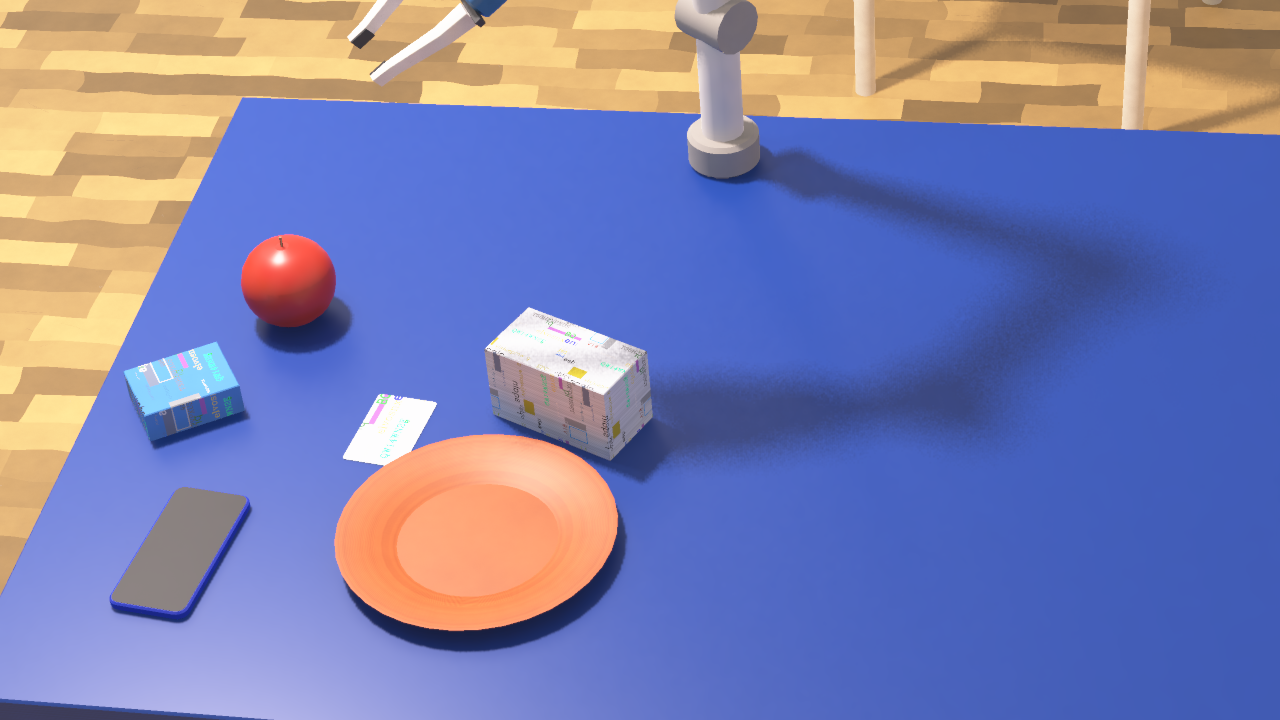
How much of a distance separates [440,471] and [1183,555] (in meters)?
0.605

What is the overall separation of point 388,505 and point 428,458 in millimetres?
60

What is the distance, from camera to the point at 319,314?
7.760ft

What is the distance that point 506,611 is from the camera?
2.069 meters

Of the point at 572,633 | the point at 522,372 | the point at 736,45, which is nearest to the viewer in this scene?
the point at 572,633

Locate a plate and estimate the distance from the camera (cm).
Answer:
(476, 532), 215.3 cm

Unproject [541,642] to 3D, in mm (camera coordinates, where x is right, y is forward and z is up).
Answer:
(-76, 2059, -218)

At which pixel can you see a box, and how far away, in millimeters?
[569,383], 2185 millimeters

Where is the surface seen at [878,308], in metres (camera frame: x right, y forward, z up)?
(0.210, 2.345, 0.045)

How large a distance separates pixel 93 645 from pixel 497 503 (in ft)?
1.120

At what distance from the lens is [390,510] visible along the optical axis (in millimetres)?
2173

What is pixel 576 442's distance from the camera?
2.226m

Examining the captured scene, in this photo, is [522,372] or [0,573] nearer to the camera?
[522,372]

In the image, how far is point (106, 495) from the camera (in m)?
2.225

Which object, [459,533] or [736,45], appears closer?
[459,533]

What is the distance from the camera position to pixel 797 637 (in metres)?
2.044

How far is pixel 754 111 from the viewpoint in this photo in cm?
367.5

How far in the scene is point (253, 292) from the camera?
234.1 centimetres

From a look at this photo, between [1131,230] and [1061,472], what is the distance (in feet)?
1.095
